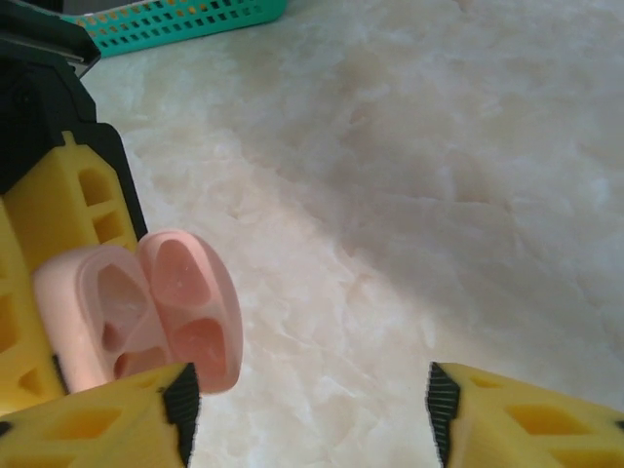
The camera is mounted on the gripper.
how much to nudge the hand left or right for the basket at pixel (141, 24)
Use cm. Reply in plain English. In the left-right direction, the basket at pixel (141, 24) is displaced from the claw by 14.5 cm to the left.
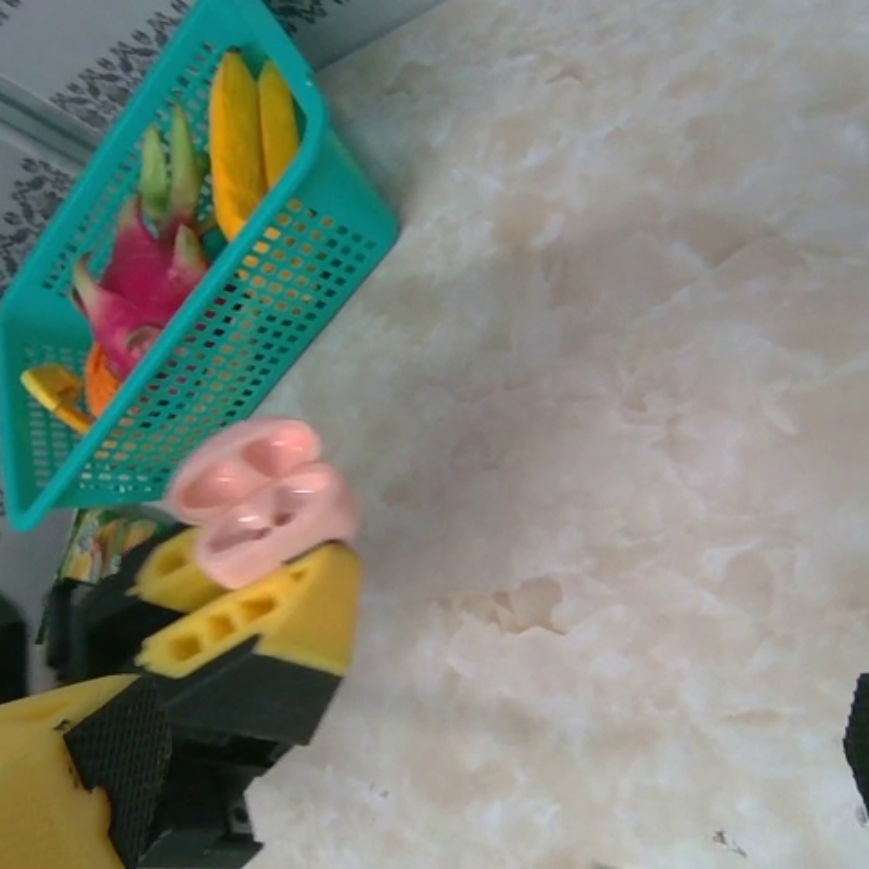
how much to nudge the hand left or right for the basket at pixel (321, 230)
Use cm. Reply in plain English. In the left-right direction, the basket at pixel (321, 230) is displaced from the claw by 10.9 cm to the left.
